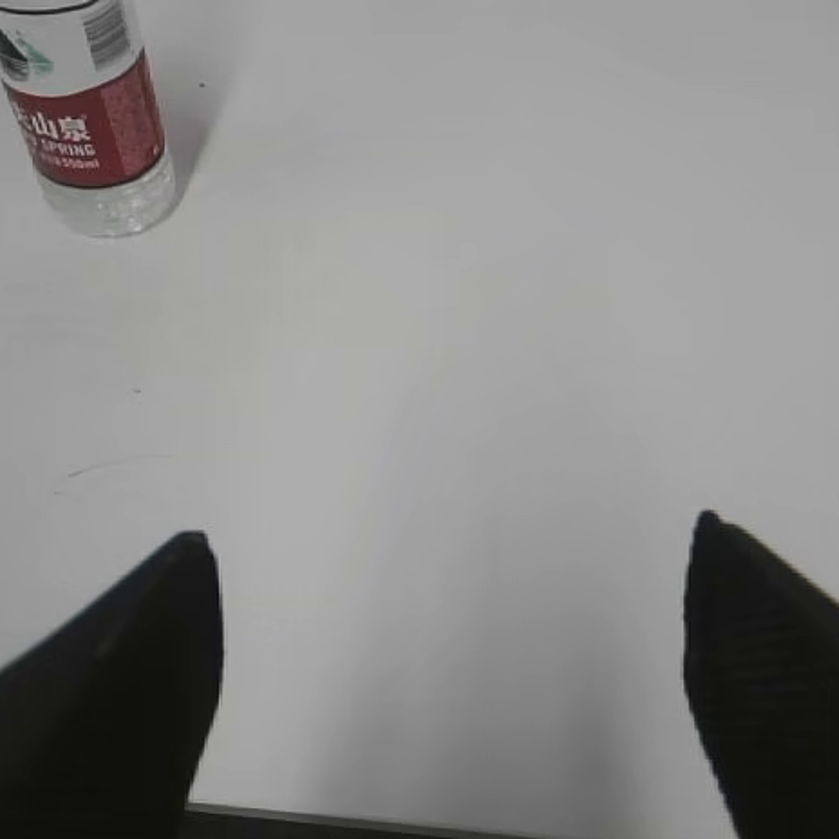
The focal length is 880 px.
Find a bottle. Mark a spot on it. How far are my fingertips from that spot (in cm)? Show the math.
Where the fingertips would meet: at (454, 587), depth ~ 12.1 cm
Bottle: at (80, 118), depth ~ 39.1 cm
Forward = object depth - fingertip depth = 39.1 - 12.1 = 27.0 cm
Right of the fingertips ~ -16.6 cm
Down from the fingertips ~ -14.9 cm
Total distance = sqrt(forward**2 + right**2 + down**2) = sqrt(27.0**2 + (-16.6)**2 + (-14.9)**2) = 35.0 cm
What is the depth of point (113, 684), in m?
0.085
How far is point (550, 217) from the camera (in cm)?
48.6
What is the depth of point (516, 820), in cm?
30.6
